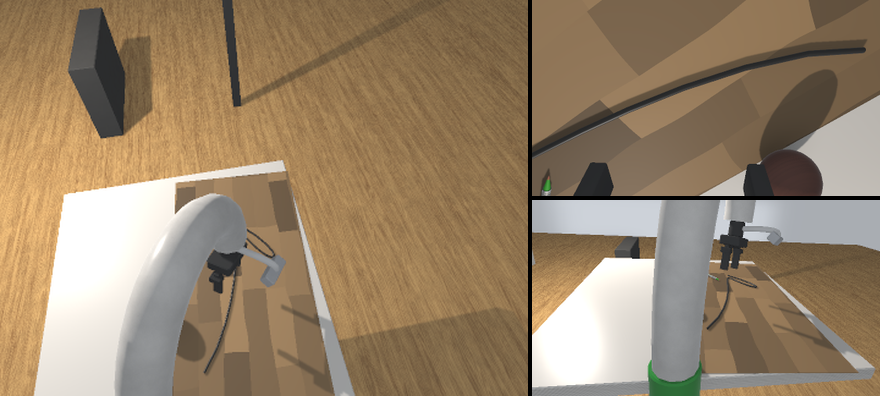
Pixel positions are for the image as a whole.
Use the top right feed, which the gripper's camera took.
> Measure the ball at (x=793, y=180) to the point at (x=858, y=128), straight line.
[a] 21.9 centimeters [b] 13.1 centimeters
b
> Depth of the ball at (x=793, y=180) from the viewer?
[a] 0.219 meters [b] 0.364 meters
a
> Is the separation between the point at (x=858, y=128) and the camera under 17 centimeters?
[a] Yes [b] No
b
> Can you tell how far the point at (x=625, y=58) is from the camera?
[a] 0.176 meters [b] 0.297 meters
a
